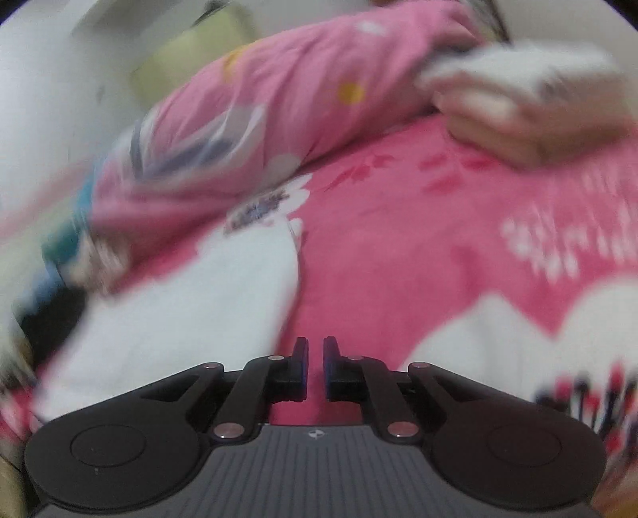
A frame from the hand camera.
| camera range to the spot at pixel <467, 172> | 30.3 cm |
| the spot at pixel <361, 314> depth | 20.0 cm |
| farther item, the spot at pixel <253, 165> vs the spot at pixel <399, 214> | the spot at pixel <253, 165> |
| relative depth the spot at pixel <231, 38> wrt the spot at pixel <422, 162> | 125.1 cm |
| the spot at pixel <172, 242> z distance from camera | 70.8 cm |
